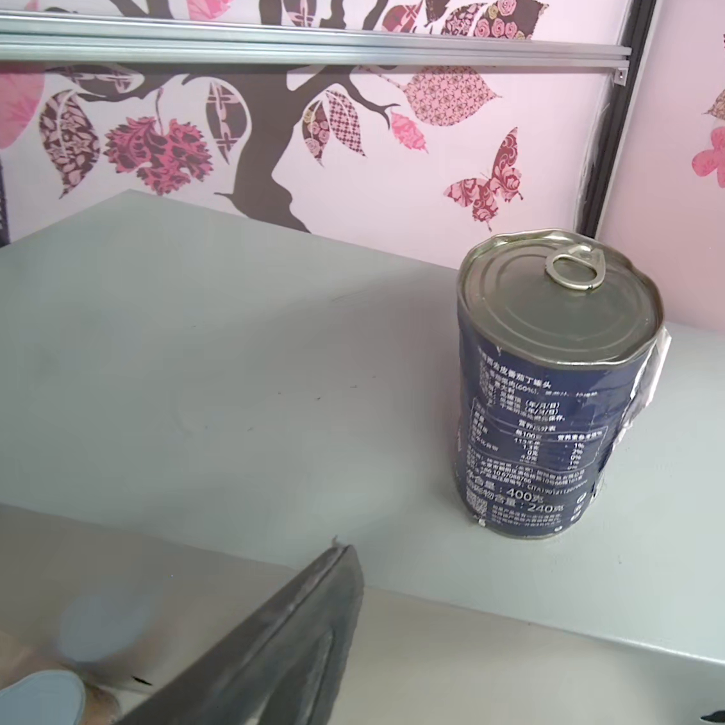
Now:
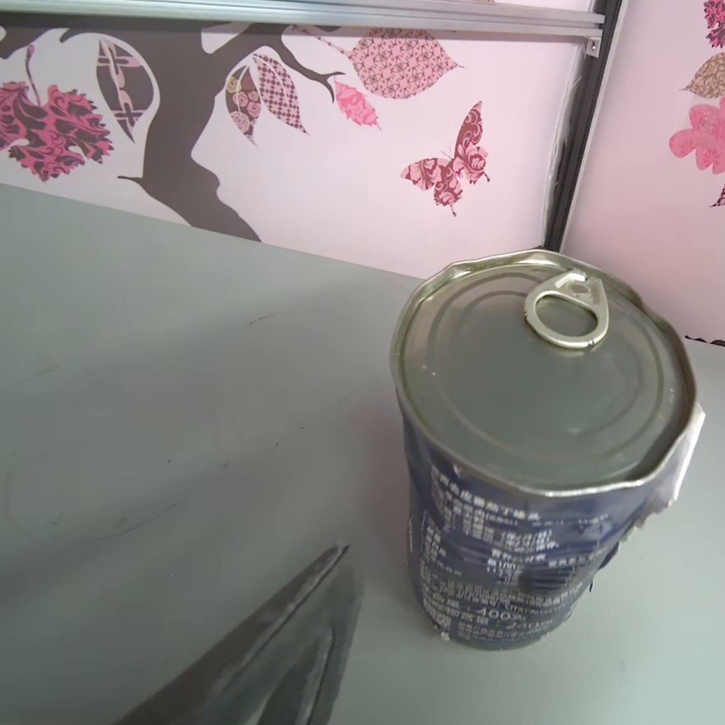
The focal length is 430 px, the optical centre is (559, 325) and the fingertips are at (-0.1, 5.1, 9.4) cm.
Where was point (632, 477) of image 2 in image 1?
[613, 360]
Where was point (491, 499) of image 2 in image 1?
[520, 371]
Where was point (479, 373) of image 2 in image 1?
[513, 300]
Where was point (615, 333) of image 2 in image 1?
[610, 284]
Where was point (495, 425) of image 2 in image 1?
[523, 328]
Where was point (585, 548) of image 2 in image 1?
[583, 425]
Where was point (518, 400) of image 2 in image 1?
[539, 316]
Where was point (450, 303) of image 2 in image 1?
[494, 260]
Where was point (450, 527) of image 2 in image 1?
[492, 402]
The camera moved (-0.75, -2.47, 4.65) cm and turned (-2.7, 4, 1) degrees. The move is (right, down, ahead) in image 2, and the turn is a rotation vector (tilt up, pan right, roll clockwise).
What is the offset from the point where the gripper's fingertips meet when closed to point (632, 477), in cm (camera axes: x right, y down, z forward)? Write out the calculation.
In image 1: (613, 360)
Lens distortion: small
Without the rotation = (613, 360) rotated by (2.7, -4, -1) degrees = (583, 339)
Parallax in y = 339 - 477 = -138 px
Pixels from centre = 339 - 325 = 14 px
Depth = (focal length × move down - pixels from centre × move ahead) / parallax = (430 × (-2.47) - 14 × 4.65) / (-138) = (-1062.1 - 65.1) / (-138) = -1127.2 / (-138) = 8.2 cm
Right of the camera ≈ 1.4 cm
Down from the camera ≈ 2.7 cm
From the fingertips = (right, down, depth) - fingertips = (1.4, 2.7, 8.2) - (-0.1, 5.1, 9.4) = (1.5, -2.4, -1.2) cm
Would the fingertips close on that exact spot? no
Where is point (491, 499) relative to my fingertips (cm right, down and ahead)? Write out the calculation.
In image 1: (520, 371)
Lens distortion: small
Without the rotation = (520, 371) rotated by (2.7, -4, -1) degrees = (490, 352)
Parallax in y = 352 - 499 = -147 px
Pixels from centre = 352 - 325 = 27 px
Depth = (focal length × move down - pixels from centre × move ahead) / parallax = (430 × (-2.47) - 27 × 4.65) / (-147) = (-1062.1 - 125.55) / (-147) = -1187.65 / (-147) = 8.1 cm
Right of the camera ≈ -1.3 cm
Down from the camera ≈ 3.1 cm
From the fingertips = (right, down, depth) - fingertips = (-1.3, 3.1, 8.1) - (-0.1, 5.1, 9.4) = (-1.2, -2.0, -1.3) cm
Would the fingertips close on that exact spot? no
